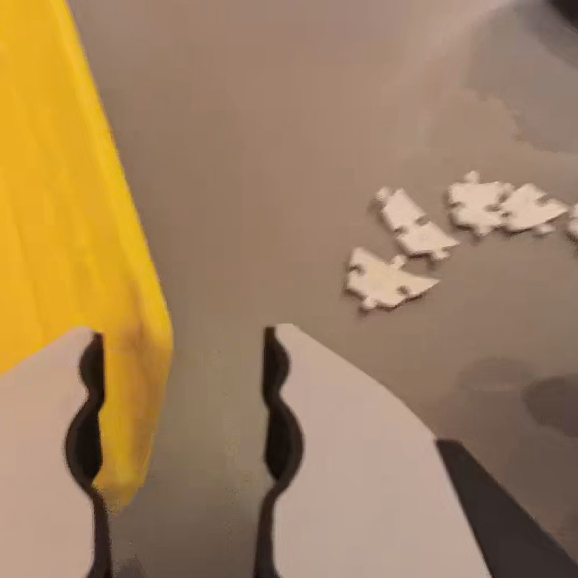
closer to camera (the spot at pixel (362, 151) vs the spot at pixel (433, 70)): spot at pixel (362, 151)
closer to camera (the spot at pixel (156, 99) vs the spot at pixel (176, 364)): spot at pixel (176, 364)
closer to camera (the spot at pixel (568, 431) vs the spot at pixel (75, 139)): spot at pixel (75, 139)
